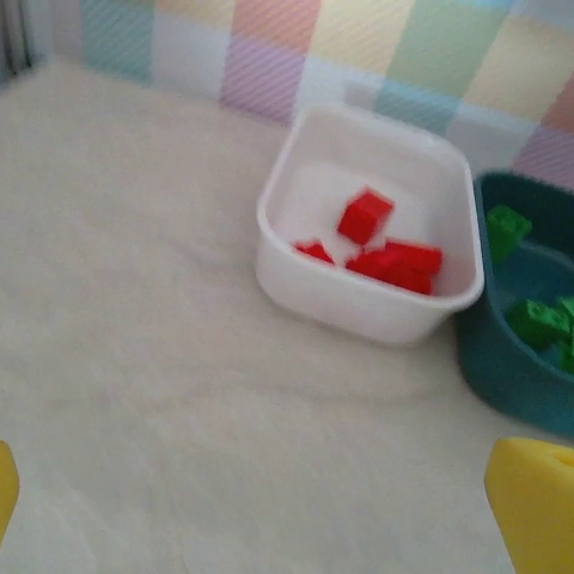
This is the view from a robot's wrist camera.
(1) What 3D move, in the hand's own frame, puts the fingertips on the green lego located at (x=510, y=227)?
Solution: Right: 23.7 centimeters, down: 6.2 centimeters, forward: 33.2 centimeters.
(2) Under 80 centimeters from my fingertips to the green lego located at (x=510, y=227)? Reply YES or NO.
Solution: YES.
